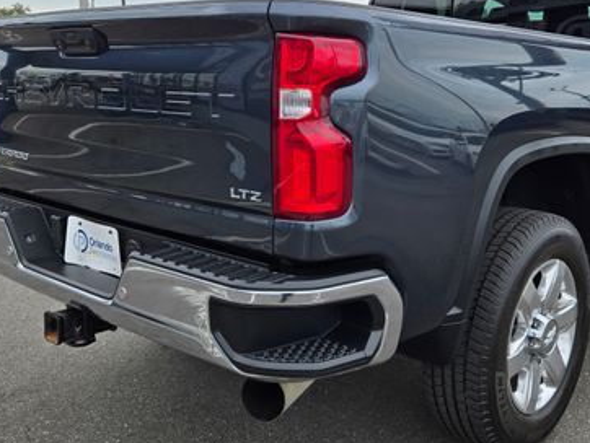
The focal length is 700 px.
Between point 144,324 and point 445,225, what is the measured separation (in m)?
0.88

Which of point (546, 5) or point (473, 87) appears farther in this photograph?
point (546, 5)

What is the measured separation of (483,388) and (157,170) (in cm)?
122

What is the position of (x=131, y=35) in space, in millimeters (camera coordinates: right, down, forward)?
(-483, -555, 2099)

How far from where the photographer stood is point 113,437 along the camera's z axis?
107 inches

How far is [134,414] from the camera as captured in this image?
2.88m

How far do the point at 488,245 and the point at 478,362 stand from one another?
376mm

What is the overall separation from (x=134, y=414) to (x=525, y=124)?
1.86 m

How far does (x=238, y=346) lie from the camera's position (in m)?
1.87

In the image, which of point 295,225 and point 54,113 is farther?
point 54,113

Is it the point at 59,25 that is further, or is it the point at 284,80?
the point at 59,25

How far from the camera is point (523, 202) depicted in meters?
2.81

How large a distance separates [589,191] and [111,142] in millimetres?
1855

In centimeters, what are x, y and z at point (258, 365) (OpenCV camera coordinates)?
(-9, 37, 184)

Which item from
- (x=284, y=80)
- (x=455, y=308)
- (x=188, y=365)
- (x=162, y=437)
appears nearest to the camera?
(x=284, y=80)

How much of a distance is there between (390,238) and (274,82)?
1.69 feet

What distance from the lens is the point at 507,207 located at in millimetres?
2499

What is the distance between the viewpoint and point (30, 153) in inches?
106

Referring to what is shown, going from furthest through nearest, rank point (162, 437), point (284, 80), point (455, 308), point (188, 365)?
point (188, 365)
point (162, 437)
point (455, 308)
point (284, 80)

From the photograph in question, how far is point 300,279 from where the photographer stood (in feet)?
5.89

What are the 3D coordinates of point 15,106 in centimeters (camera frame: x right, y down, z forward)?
(-104, -43, 271)

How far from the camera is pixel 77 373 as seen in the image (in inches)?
129

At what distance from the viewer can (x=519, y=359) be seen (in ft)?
7.89
